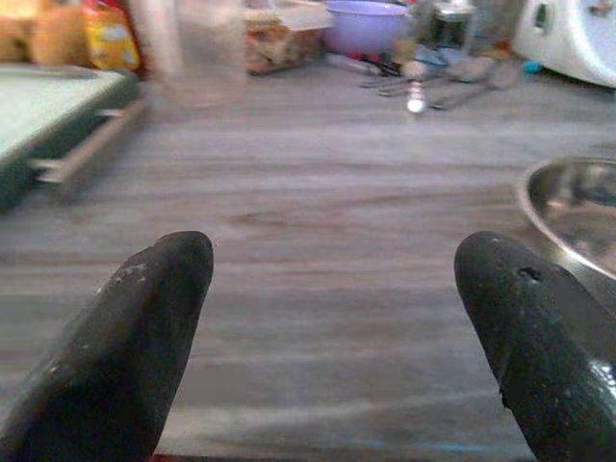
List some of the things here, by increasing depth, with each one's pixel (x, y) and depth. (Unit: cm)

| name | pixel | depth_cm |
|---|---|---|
| clear plastic container | [196, 48] | 34.5 |
| metal spoon | [25, 69] | 37.0 |
| white appliance | [576, 38] | 44.1 |
| plastic food container | [271, 46] | 44.3 |
| metal spoon | [507, 74] | 51.5 |

